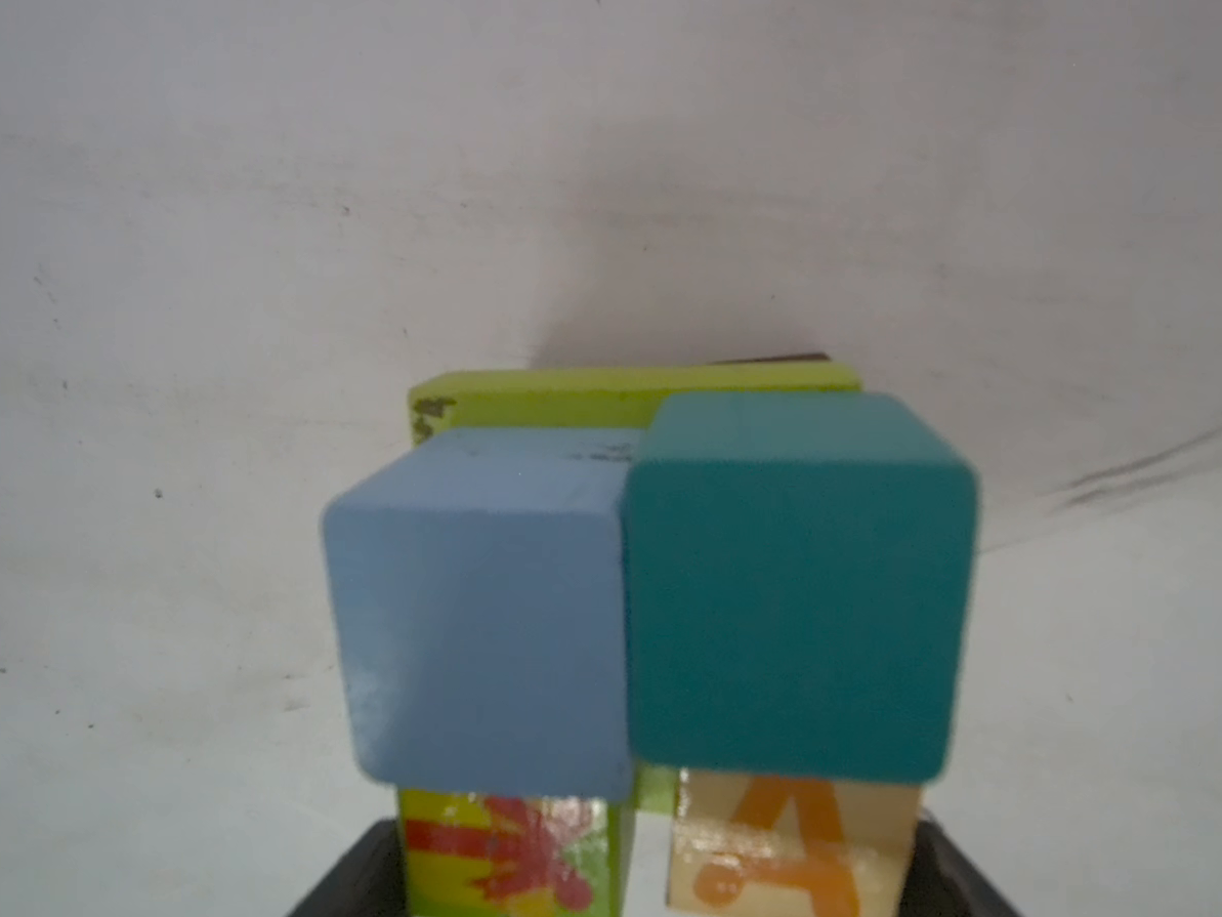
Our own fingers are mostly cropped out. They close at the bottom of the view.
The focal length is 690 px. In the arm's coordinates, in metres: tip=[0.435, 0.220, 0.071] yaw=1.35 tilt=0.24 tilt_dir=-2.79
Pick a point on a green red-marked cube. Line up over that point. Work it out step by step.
Green red-marked cube: pixel (510, 870)
Spot straight below the gripper: (642, 861)
Offset right in the picture ≈ -0.016 m
Offset up in the picture ≈ 0.005 m
Picture right, in the arm's axes = (cos(yaw), sin(yaw)) = (cos(1.35), sin(1.35)) = (0.219, 0.976)
Picture up, in the arm's axes = (-sin(yaw), cos(yaw)) = (-0.976, 0.219)
Move = offset right · picture right + offset up · picture up = -0.016 · (0.219, 0.976) + 0.005 · (-0.976, 0.219) = (-0.008, -0.015) m
Goal = tip + move = (0.435, 0.220) + (-0.008, -0.015) = (0.427, 0.205) m
Distance to move = √((-0.008)² + (-0.015)²) = 0.017 m
Lined up already (within 0.02 m)? 0.017 < 0.02, so yes
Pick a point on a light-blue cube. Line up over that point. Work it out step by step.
Light-blue cube: pixel (481, 619)
Spot straight below the gripper: (642, 861)
Offset right in the picture ≈ -0.013 m
Offset up in the picture ≈ 0.043 m
Picture right, in the arm's axes = (cos(yaw), sin(yaw)) = (cos(1.35), sin(1.35)) = (0.219, 0.976)
Picture up, in the arm's axes = (-sin(yaw), cos(yaw)) = (-0.976, 0.219)
Move = offset right · picture right + offset up · picture up = -0.013 · (0.219, 0.976) + 0.043 · (-0.976, 0.219) = (-0.045, -0.003) m
Goal = tip + move = (0.435, 0.220) + (-0.045, -0.003) = (0.390, 0.217) m
Distance to move = √((-0.045)² + (-0.003)²) = 0.045 m
Lined up already (within 0.02 m)? 0.045 ≥ 0.02, so no
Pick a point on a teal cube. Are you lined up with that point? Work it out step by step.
Teal cube: pixel (797, 588)
Spot straight below the gripper: (642, 861)
Offset right in the picture ≈ 0.016 m
Offset up in the picture ≈ 0.048 m
Picture right, in the arm's axes = (cos(yaw), sin(yaw)) = (cos(1.35), sin(1.35)) = (0.219, 0.976)
Picture up, in the arm's axes = (-sin(yaw), cos(yaw)) = (-0.976, 0.219)
Move = offset right · picture right + offset up · picture up = 0.016 · (0.219, 0.976) + 0.048 · (-0.976, 0.219) = (-0.043, 0.026) m
Goal = tip + move = (0.435, 0.220) + (-0.043, 0.026) = (0.392, 0.246) m
Distance to move = √((-0.043)² + 0.026²) = 0.050 m
Lined up (within 0.02 m)? 0.050 ≥ 0.02, so no
